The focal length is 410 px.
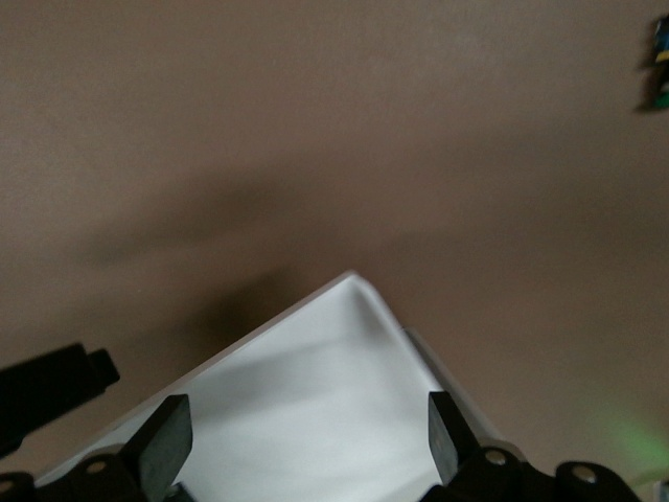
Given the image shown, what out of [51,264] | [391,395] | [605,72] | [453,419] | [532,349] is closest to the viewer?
[453,419]

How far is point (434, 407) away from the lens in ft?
0.449

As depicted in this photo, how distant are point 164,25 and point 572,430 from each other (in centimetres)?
59.7

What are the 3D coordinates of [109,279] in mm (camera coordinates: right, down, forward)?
(-203, 24, 358)

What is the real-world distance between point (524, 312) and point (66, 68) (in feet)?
1.550

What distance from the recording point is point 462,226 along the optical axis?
392 mm

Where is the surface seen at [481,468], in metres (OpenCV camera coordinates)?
(0.036, 0.054, 0.100)

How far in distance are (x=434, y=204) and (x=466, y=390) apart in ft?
0.699

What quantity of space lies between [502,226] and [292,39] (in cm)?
25.8

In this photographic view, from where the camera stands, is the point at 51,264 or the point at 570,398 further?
the point at 570,398

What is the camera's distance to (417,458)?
0.268m

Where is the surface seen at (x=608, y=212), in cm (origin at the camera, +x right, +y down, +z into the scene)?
(27.8, -4.1, 41.0)

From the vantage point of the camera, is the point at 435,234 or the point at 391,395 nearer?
the point at 391,395

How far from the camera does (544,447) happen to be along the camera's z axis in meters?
0.483

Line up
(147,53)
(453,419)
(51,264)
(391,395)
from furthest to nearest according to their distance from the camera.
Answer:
(51,264) → (147,53) → (391,395) → (453,419)

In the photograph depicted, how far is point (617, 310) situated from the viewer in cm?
44.4

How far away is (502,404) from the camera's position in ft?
1.497

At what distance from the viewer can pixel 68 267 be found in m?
0.350

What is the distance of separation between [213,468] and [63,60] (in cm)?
31.8

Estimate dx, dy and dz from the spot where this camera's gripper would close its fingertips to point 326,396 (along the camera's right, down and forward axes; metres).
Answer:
(0.005, 0.029, 0.085)

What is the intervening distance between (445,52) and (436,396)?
0.310 meters

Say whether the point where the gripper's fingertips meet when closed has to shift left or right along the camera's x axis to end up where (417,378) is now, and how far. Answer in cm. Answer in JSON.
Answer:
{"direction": "right", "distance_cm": 6.1}

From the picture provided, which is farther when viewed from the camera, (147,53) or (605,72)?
(605,72)

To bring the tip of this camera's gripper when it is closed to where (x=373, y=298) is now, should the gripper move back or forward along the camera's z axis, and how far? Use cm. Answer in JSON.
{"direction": "forward", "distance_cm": 7.0}

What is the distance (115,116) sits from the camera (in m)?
0.324

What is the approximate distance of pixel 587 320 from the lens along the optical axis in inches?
17.41

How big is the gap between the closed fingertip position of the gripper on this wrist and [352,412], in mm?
101
